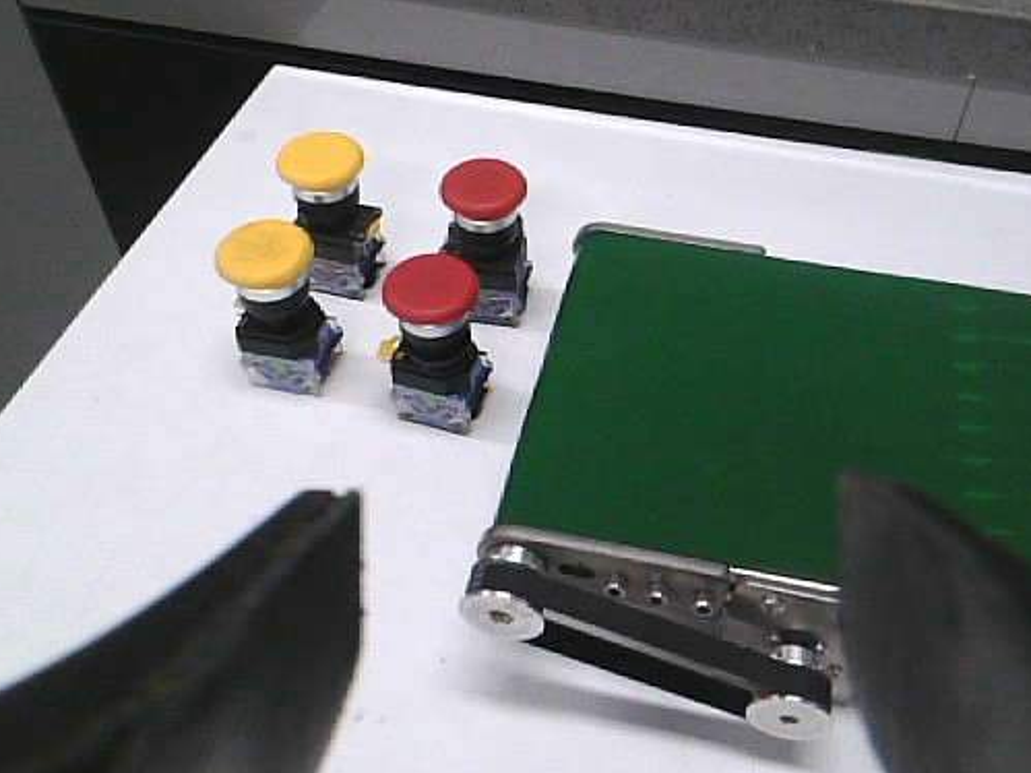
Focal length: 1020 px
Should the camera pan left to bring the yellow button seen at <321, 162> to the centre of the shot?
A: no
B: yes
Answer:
B: yes
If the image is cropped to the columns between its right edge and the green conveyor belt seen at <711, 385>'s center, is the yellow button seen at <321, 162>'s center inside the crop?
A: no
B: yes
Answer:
A: no
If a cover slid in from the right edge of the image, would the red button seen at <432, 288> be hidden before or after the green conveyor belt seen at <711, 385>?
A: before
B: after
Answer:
B: after
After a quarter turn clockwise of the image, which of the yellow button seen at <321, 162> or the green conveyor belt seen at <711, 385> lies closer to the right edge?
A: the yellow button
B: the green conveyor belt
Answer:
A: the yellow button
